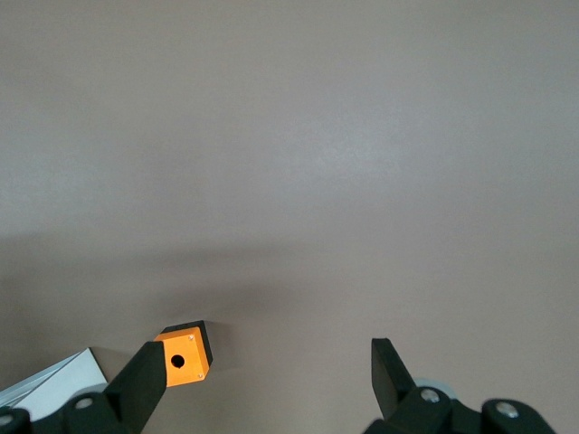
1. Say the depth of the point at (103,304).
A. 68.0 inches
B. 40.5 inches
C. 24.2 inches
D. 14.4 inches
C.
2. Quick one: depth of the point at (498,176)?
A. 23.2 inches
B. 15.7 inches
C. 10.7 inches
A.
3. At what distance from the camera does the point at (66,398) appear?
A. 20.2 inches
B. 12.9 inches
A.
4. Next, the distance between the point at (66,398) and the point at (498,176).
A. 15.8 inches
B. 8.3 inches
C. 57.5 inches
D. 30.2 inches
D.
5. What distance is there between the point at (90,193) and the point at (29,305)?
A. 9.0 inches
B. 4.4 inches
A.
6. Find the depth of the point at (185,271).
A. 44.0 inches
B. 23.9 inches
B.
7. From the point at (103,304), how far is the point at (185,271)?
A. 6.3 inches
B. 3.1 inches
A.
